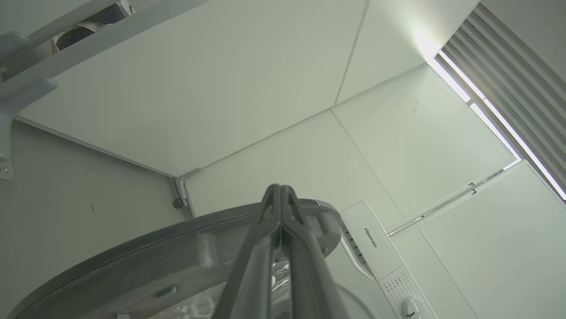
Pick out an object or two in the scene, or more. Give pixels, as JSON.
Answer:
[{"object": "ceiling", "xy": [221, 88]}]

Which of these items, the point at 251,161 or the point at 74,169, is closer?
the point at 74,169

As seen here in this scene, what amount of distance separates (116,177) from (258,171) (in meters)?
0.707

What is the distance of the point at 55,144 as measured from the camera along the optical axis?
0.710 meters

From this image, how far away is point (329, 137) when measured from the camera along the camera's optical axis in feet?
4.323

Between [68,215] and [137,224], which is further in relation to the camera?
[137,224]

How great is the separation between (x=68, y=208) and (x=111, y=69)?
0.447 metres

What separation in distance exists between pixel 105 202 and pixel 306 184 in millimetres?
938

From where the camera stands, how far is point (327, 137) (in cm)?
131.9

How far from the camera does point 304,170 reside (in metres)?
1.296

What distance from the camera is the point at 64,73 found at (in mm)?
512

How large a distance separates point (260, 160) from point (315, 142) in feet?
1.173

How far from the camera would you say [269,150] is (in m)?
1.355

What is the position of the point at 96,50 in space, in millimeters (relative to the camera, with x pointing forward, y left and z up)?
(520, 475, 313)

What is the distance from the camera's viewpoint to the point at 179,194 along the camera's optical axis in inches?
53.91

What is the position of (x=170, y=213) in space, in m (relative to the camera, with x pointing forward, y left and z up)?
(1.228, 0.644, -0.225)

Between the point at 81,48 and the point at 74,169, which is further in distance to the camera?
the point at 74,169

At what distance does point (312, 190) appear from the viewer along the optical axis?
4.122 ft
